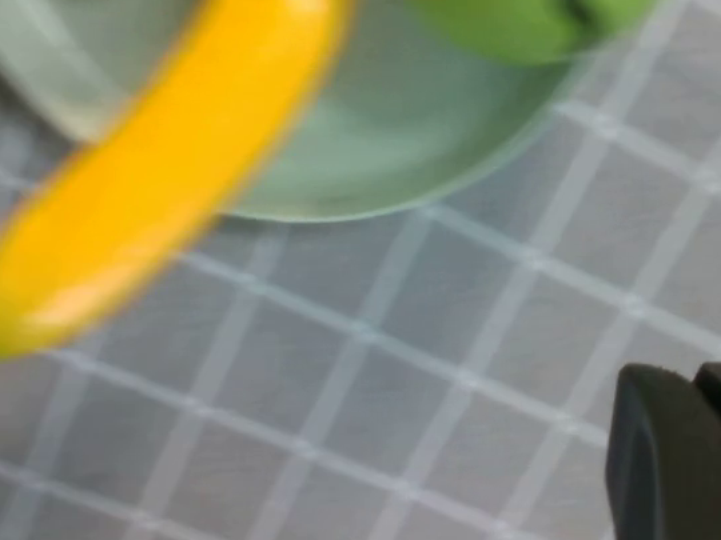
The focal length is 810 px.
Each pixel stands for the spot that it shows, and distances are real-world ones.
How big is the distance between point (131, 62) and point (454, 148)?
9.8 cm

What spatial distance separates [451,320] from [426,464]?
5.4 centimetres

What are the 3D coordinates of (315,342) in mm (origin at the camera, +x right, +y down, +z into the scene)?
(-15, 24, 268)

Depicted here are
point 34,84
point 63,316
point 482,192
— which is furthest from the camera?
point 482,192

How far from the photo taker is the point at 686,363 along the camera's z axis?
0.28m

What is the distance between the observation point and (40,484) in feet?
0.92

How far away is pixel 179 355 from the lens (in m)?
0.27

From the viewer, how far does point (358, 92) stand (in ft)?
0.80

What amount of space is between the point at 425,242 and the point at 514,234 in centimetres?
2.9

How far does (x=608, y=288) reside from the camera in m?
0.27

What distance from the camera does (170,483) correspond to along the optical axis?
281 millimetres

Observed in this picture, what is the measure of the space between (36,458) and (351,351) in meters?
0.11

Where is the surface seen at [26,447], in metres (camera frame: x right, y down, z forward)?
(-0.111, 0.059, 0.275)

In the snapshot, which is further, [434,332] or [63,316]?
[434,332]

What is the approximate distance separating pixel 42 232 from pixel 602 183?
0.544ft

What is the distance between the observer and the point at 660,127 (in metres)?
0.25

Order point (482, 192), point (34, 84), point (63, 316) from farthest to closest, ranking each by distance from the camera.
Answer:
point (482, 192), point (34, 84), point (63, 316)

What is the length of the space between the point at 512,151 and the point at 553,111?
0.094ft

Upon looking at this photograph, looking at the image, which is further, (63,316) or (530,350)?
(530,350)

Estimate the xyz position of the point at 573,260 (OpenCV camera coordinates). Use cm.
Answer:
(7.0, -0.3, 26.4)

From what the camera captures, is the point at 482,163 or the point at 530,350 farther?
the point at 530,350

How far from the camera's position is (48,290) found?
0.19 metres

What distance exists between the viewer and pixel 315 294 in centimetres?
26.3
